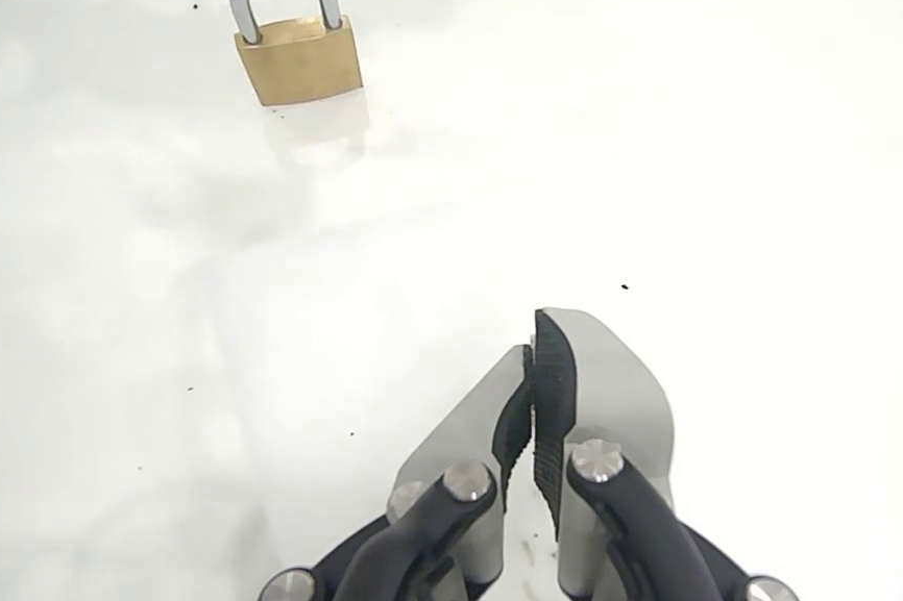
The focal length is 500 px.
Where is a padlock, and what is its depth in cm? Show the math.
Pixel: (300, 57)
Endpoints: (236, 35), (341, 14)
Size in pixels = √((341 - 236)² + (35 - 14)²) = 107 px
Real size ≈ 4.1 cm
Distance = focal length × real size / size in pixels = 500 × 4.1 / 107 = 19.2 cm
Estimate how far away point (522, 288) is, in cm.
21.0
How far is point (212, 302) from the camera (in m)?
0.188
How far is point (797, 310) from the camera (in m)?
0.229
